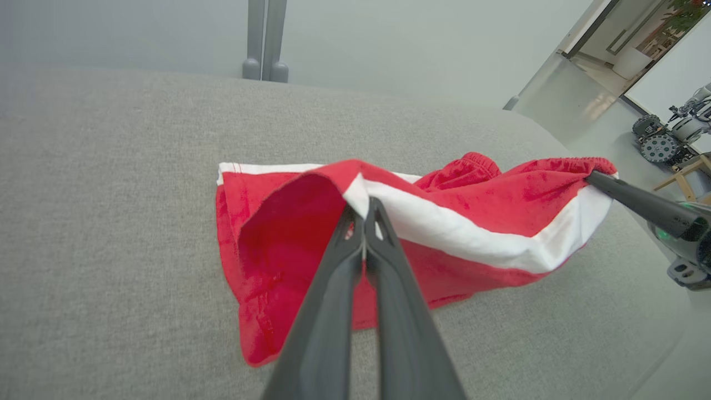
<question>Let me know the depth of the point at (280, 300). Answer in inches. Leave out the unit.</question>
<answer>6.8</answer>
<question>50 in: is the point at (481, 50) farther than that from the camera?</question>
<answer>No</answer>
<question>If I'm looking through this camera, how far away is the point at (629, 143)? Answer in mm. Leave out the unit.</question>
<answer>2256</answer>
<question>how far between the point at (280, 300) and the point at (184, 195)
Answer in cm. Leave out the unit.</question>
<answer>12.4</answer>
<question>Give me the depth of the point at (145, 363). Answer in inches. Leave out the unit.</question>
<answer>6.0</answer>
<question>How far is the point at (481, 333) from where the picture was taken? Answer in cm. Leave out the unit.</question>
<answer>23.5</answer>
